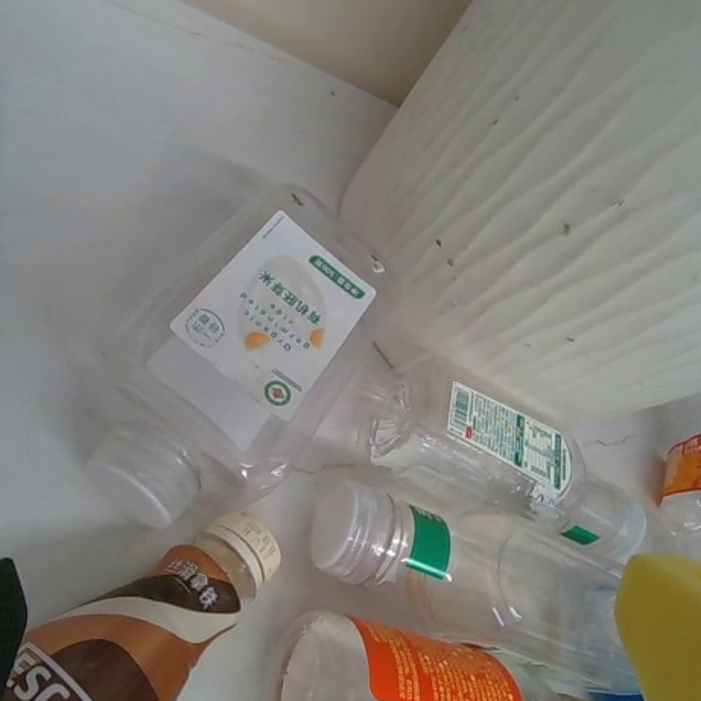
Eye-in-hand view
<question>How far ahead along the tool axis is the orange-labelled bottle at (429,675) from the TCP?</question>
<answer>7.4 centimetres</answer>
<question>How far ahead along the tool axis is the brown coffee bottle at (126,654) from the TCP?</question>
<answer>5.6 centimetres</answer>
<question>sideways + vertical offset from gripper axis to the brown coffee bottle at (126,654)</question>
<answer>5.7 centimetres left; 8.7 centimetres down</answer>
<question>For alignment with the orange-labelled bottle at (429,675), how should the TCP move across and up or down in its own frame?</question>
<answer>4.1 centimetres right; 12.0 centimetres down</answer>
